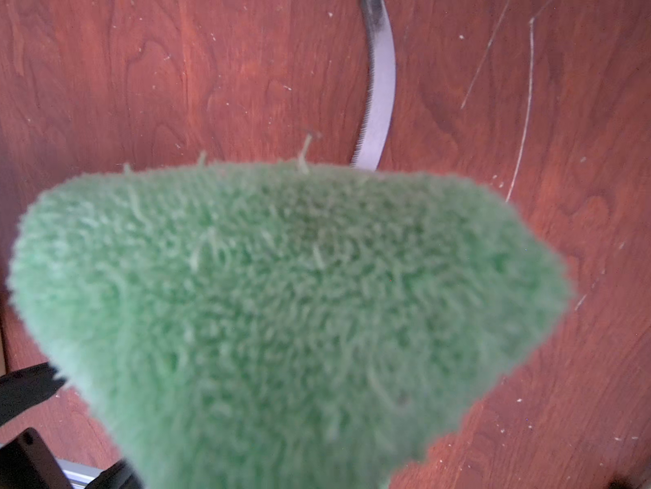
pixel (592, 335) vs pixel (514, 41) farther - Pixel (592, 335)
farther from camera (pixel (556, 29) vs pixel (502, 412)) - Pixel (502, 412)
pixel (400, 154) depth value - 0.170 meters
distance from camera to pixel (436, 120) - 0.164 meters
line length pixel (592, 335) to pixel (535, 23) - 0.179 meters
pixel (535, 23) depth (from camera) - 0.151 meters
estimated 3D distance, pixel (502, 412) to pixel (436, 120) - 0.201 meters
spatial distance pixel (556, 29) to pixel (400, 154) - 0.087 meters
